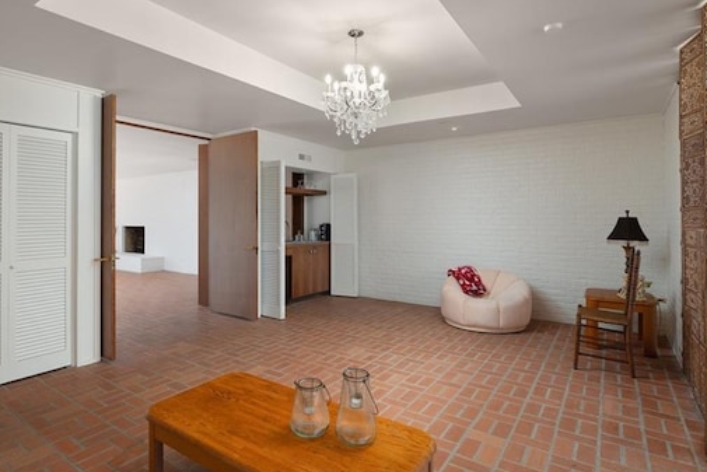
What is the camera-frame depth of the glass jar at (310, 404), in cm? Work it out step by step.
Opposite edges: (310, 376), (310, 439)
Physical size parallel to the image plane ≈ 25.0 cm
Size in pixels = 439 - 376 = 63 px
Focal length ≈ 380 px
Depth = focal length × physical size / size in pixels = 380 × 25.0 / 63 = 150.8 cm
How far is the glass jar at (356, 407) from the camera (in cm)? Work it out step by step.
Opposite edges: (359, 367), (355, 446)
Physical size parallel to the image plane ≈ 30.3 cm
Size in pixels = √((359 - 355)² + (446 - 367)²) = 79 px
Depth = focal length × physical size / size in pixels = 380 × 30.3 / 79 = 145.7 cm
